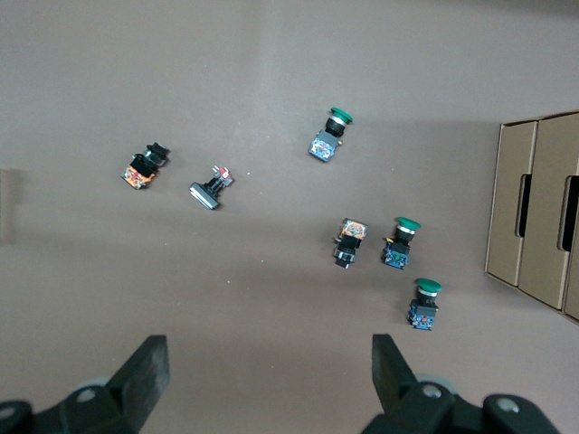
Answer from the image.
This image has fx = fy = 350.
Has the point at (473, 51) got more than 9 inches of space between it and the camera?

Yep

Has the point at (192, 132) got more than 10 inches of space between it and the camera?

Yep

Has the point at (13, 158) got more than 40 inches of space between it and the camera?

Nope

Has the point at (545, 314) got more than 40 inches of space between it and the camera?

Nope

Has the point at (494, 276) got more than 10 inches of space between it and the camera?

Yep

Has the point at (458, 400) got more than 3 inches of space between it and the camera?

Yep

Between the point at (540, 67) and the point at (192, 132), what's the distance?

21.9 inches

